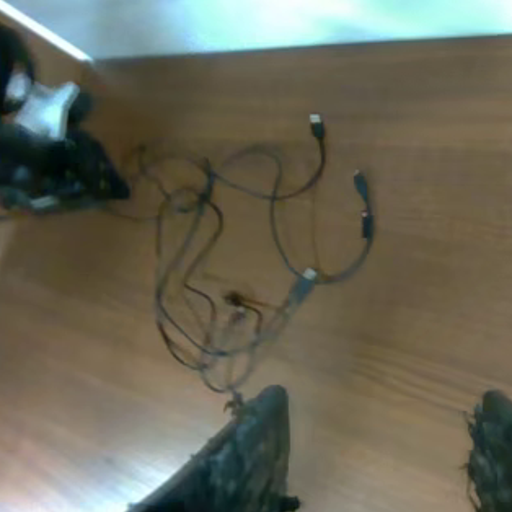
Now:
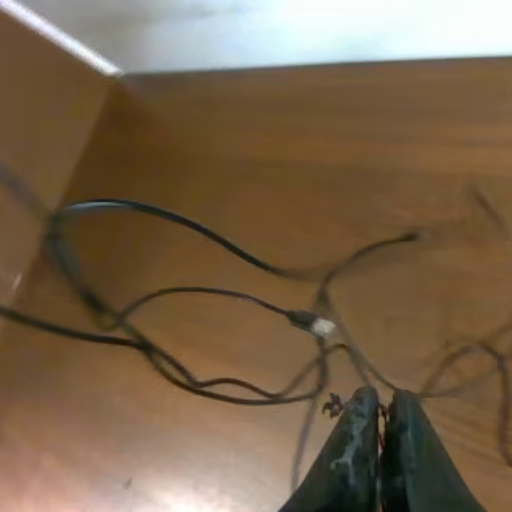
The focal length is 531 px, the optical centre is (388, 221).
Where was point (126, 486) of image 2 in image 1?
[108, 464]
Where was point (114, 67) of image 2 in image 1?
[86, 53]
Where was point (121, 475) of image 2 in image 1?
[103, 454]
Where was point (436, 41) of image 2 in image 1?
[407, 22]
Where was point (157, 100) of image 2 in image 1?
[130, 85]
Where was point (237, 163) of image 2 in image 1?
[213, 145]
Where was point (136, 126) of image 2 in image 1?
[108, 111]
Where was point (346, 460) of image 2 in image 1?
on the gripper
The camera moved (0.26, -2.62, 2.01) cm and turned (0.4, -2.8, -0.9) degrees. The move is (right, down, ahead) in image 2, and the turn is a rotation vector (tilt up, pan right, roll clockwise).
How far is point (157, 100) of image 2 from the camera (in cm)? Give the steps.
Same point in image 1: (130, 85)
Lens distortion: small
With the camera's turn undone = (130, 85) rotated by (-0.4, 2.8, 0.9) degrees = (164, 88)
Parallax in y = 88 - 100 = -12 px
Pixels from centre = 88 - 221 = -133 px
Depth = (focal length * move down - pixels from centre * move ahead) / parallax = (531 * (-2.62) - (-133) * 2.01) / (-12) = (-1391.22 - (-267.33)) / (-12) = -1123.89 / (-12) = 93.7 cm
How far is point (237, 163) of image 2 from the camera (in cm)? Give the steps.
Same point in image 1: (213, 145)
Lens distortion: small
With the camera's turn undone = (213, 145) rotated by (-0.4, 2.8, 0.9) degrees = (243, 147)
Parallax in y = 147 - 163 = -16 px
Pixels from centre = 147 - 221 = -74 px
Depth = (focal length * move down - pixels from centre * move ahead) / parallax = (531 * (-2.62) - (-74) * 2.01) / (-16) = (-1391.22 - (-148.74)) / (-16) = -1242.48 / (-16) = 77.7 cm
